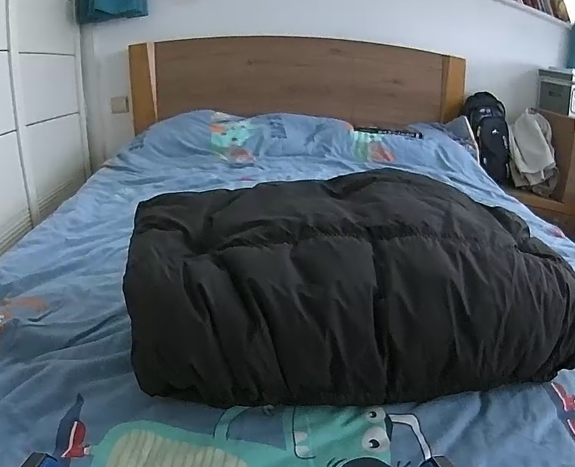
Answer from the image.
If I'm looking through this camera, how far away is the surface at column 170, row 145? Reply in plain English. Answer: Looks like 151.8 cm.
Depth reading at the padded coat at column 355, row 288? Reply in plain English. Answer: Depth: 38.0 cm.
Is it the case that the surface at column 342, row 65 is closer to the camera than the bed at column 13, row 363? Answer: No.
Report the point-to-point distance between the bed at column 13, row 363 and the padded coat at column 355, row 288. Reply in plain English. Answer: approx 44.1 cm
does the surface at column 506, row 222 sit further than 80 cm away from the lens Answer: No.
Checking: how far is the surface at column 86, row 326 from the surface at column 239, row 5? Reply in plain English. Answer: roughly 176.5 cm
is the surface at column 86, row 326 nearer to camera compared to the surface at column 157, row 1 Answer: Yes.
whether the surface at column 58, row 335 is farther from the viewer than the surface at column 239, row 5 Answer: No.
